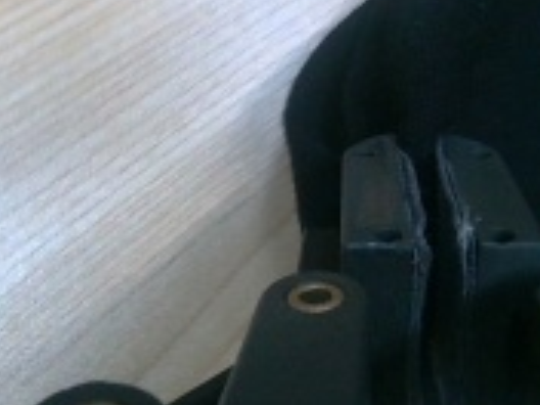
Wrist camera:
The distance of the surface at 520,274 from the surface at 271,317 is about 3 cm.
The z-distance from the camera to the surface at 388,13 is 12 cm.
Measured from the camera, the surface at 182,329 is 11 cm away.
